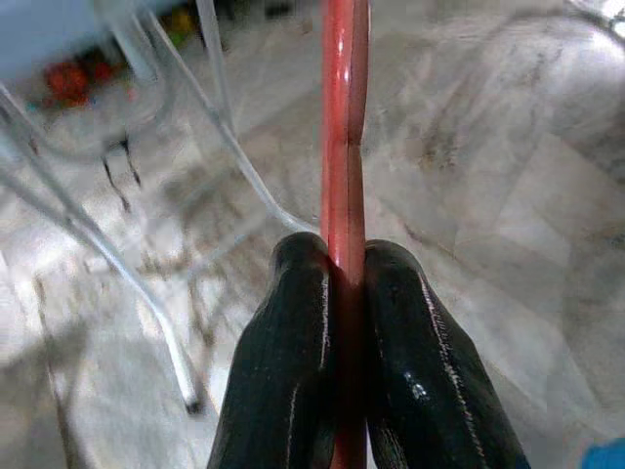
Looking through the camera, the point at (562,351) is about 0.75m away.
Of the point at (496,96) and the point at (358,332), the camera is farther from the point at (496,96).
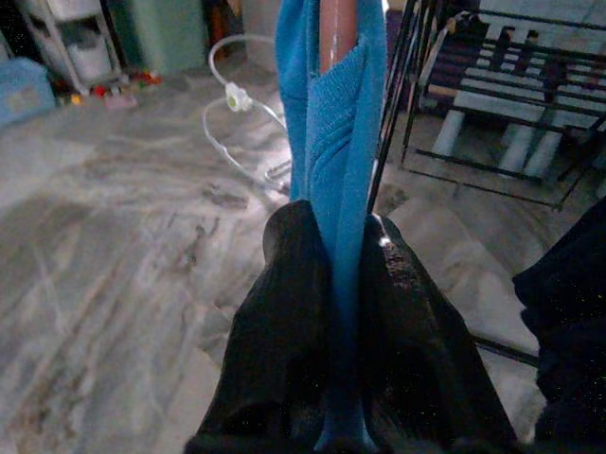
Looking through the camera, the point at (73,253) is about 1.07m away.
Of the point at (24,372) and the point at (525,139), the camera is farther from the point at (525,139).
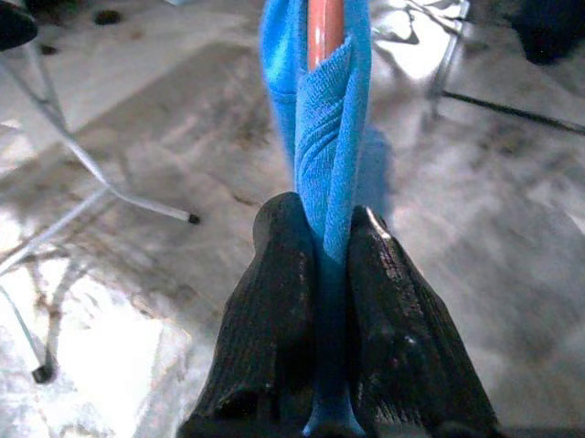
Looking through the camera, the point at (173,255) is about 0.95m away.
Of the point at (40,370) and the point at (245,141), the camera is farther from the point at (245,141).
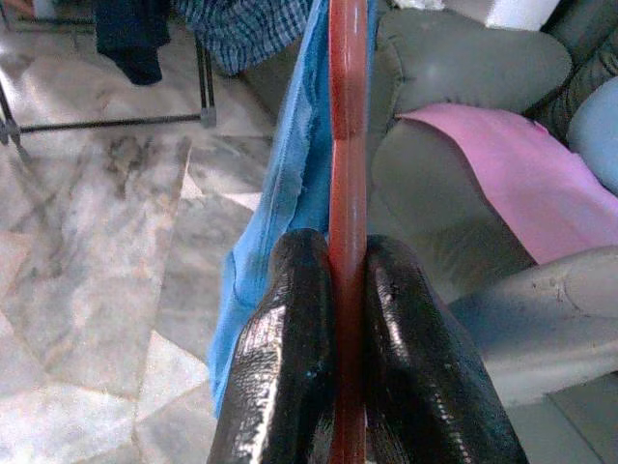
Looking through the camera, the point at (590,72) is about 0.99m away.
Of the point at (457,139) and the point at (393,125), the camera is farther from the point at (393,125).
